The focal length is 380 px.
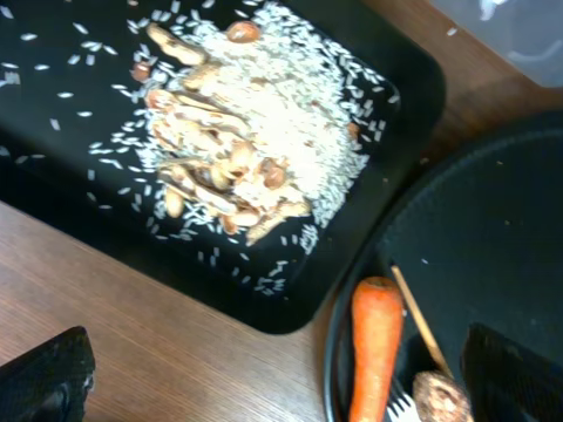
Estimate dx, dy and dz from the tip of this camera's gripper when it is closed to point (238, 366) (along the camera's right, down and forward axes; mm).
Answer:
(-29, 78, 178)

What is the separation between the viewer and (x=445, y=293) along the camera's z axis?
0.285 metres

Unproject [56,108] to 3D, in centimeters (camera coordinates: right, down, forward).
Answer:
(-13.3, -6.1, 22.4)

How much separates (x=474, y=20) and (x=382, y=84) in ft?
0.221

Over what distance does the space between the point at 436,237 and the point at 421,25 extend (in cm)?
14.5

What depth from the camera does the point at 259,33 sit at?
23.1 cm

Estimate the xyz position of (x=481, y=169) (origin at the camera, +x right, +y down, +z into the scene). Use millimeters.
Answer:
(143, -30, 271)

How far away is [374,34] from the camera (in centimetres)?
21.6

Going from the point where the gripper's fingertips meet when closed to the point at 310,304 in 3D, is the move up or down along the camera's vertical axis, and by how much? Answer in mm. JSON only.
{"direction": "down", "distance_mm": 24}

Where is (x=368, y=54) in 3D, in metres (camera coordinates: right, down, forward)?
(0.055, -0.099, 0.239)

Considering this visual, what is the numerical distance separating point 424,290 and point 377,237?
0.215 feet

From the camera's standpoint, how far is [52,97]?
0.222 m

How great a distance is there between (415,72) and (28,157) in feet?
0.779

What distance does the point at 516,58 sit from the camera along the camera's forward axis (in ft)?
0.822

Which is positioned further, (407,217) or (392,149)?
(407,217)

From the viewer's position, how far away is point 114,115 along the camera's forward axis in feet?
0.751

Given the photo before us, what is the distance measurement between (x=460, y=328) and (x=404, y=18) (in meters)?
0.229

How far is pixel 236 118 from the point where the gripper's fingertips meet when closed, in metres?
0.157

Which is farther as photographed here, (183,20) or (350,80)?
(350,80)

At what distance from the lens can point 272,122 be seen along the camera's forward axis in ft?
0.743

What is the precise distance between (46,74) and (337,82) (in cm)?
17.5

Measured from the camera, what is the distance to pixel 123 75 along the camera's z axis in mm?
226

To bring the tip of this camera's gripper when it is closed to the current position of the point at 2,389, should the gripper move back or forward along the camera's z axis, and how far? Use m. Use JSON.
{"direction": "back", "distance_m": 0.030}

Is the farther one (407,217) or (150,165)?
(407,217)

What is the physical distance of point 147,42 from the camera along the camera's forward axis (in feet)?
0.737
